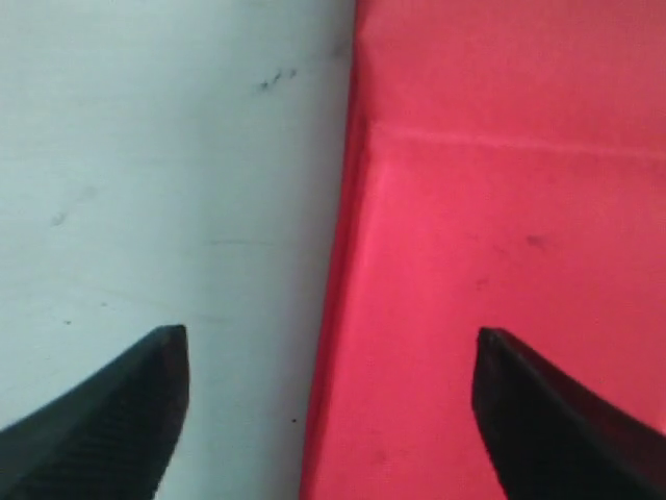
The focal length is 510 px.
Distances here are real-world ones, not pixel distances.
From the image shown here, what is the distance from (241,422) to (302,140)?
4.30 inches

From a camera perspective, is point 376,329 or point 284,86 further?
point 376,329

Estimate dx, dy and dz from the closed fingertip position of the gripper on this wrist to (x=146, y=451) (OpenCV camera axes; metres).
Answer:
(-0.036, 0.009, -0.024)

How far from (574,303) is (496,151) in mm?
87

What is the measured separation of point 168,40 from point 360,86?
65mm

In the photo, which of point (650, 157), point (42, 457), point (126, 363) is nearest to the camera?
point (42, 457)

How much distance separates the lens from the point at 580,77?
0.205m

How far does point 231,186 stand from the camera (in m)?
0.175

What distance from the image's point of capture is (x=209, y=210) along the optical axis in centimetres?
17.5

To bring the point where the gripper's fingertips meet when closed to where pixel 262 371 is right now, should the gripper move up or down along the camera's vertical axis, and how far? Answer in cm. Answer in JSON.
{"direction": "down", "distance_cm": 2.3}

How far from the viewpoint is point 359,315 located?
20.2 centimetres

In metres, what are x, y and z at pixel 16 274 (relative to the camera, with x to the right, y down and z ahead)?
(-0.097, 0.015, 0.160)

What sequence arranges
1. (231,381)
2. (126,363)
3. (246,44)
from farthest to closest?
(231,381), (246,44), (126,363)

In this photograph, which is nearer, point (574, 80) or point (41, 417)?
point (41, 417)

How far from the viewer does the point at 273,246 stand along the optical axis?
0.606ft

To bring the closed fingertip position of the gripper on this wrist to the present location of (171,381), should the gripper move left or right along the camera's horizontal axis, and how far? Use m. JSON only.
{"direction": "left", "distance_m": 0.034}

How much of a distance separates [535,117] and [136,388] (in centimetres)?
17.6

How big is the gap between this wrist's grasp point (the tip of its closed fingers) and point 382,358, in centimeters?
9.5

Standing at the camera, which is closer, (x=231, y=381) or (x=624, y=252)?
(x=231, y=381)

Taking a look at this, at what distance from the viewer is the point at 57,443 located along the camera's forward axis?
0.070m

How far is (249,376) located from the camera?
0.193m

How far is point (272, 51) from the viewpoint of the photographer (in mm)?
170

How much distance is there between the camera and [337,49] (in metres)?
0.176

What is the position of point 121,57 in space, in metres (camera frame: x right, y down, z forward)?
(-0.063, -0.051, 0.156)

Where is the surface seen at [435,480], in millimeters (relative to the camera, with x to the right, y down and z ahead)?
(47, 115, 234)

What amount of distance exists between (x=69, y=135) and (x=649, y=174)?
0.232m

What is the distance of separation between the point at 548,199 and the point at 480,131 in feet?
0.153
